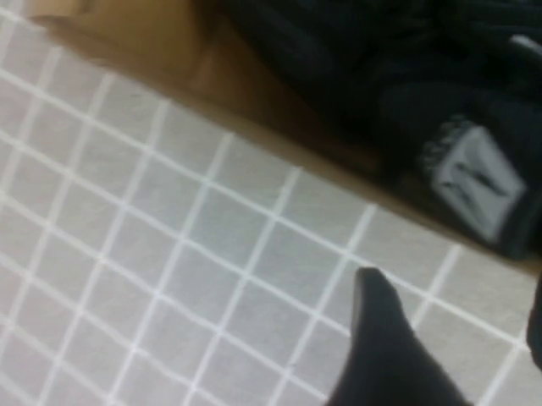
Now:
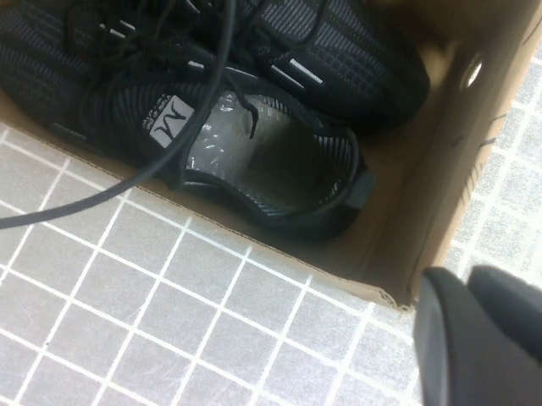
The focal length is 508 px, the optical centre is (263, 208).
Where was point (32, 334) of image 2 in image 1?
[279, 352]
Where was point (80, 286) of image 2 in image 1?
[330, 300]
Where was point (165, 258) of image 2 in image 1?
[438, 271]
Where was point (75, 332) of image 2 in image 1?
[327, 356]
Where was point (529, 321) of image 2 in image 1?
on the gripper
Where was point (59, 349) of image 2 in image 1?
[310, 374]
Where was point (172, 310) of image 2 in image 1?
[451, 342]
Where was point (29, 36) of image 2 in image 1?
out of view
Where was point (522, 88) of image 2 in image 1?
out of view
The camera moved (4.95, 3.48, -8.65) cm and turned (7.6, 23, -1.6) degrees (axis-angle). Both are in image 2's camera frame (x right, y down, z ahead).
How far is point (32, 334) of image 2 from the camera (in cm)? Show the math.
In image 1: (279, 352)
Lens distortion: small
Corrected for the turn = (279, 352) rotated by (-7.6, -23, 1.6) degrees = (55, 441)
Shift in y = 441 - 334 = 107 px
Pixels from centre = 441 - 208 = 233 px
Depth = (focal length * move down - pixels from centre * move ahead) / shift = (508 * 3.48 - 233 * (-8.65)) / 107 = (1767.84 - (-2015.45)) / 107 = 3783.29 / 107 = 35.4 cm
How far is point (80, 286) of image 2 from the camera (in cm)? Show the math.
In image 1: (330, 300)
Lens distortion: small
Corrected for the turn = (330, 300) rotated by (-7.6, -23, 1.6) degrees = (117, 376)
Shift in y = 376 - 286 = 90 px
Pixels from centre = 376 - 208 = 168 px
Depth = (focal length * move down - pixels from centre * move ahead) / shift = (508 * 3.48 - 168 * (-8.65)) / 90 = (1767.84 - (-1453.2)) / 90 = 3221.04 / 90 = 35.8 cm
